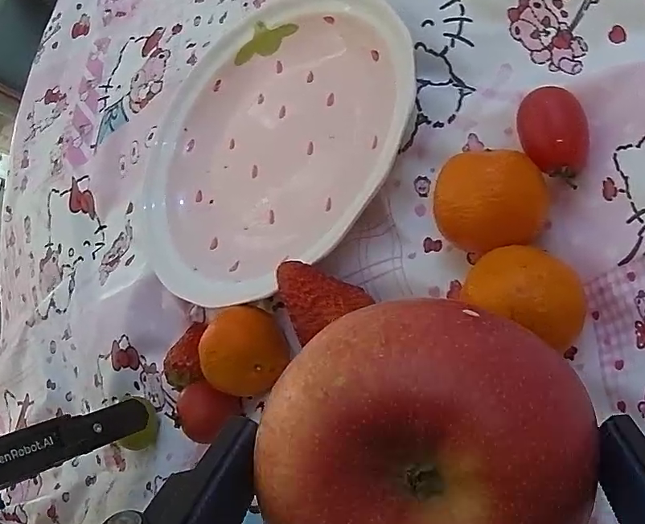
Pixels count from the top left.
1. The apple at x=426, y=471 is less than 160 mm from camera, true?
yes
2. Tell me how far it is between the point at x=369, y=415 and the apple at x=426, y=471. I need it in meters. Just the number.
0.014
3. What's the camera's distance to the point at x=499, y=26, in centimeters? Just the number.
21.4
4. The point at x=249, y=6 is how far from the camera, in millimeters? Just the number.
332
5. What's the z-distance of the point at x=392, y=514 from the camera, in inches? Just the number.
3.1
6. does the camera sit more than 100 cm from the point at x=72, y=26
no
